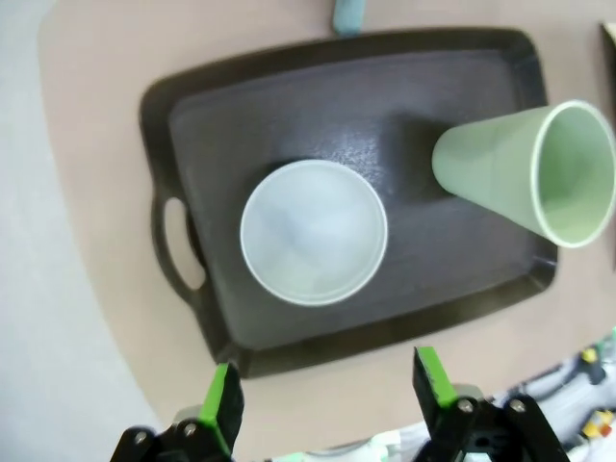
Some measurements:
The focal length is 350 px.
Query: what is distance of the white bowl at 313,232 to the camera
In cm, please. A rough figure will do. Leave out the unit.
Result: 30
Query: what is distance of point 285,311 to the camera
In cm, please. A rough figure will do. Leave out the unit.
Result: 33
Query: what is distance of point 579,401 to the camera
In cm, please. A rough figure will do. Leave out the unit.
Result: 64
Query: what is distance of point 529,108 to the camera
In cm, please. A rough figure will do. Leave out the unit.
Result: 31
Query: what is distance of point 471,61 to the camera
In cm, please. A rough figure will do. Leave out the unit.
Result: 29
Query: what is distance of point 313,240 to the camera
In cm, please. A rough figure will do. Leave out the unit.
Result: 30
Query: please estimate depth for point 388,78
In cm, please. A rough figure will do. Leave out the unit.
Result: 29
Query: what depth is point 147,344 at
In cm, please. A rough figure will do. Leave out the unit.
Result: 32
